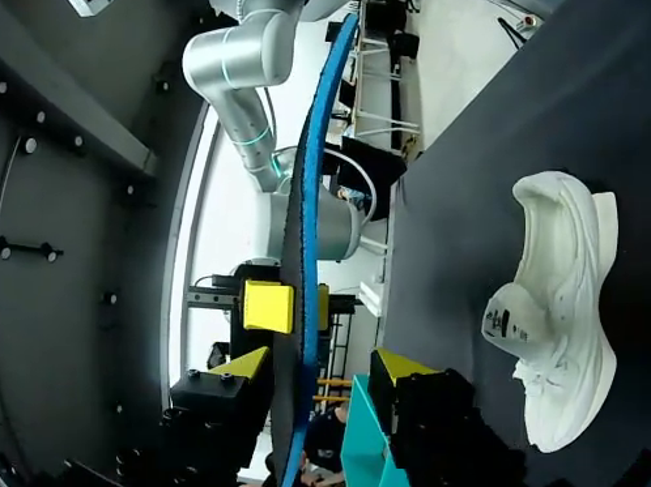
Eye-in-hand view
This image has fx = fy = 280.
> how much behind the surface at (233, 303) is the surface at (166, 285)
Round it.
2.5 m
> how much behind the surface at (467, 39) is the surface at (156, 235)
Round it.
1.2 m
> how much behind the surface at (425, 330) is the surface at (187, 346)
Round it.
2.4 m
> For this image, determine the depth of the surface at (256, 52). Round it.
0.3 m
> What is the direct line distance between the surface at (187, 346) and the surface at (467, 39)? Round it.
4.4 m
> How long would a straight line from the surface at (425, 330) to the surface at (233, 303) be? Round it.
0.5 m
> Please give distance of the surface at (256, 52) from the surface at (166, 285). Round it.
3.0 m
